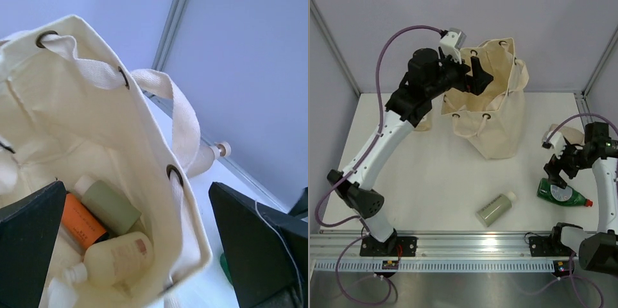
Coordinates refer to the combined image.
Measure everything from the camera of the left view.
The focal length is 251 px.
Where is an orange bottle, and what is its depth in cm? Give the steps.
Location: (82, 222)
Edges: (68, 231), (90, 212)
Size in pixels = √((90 − 68)² + (231 − 212)²) = 29 px
Actual size ≈ 6.0 cm
Depth = focal length × actual size ÷ size in pixels = 251 × 6.0 ÷ 29 = 51.9 cm
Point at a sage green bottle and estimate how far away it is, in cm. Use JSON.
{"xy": [108, 205], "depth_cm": 53.9}
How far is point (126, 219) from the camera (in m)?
0.534
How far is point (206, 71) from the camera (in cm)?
73.7
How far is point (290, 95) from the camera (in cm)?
61.1
